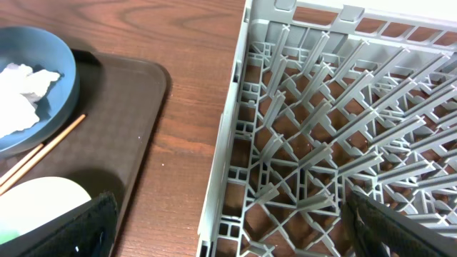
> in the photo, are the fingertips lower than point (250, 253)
no
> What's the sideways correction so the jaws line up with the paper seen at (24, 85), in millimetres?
282 mm to the left
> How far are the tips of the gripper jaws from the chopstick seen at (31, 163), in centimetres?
32 cm
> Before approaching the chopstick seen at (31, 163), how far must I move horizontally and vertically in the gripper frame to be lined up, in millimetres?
254 mm to the left, then 95 mm down
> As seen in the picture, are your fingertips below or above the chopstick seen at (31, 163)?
below
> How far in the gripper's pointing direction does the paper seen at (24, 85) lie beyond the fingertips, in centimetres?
24 cm
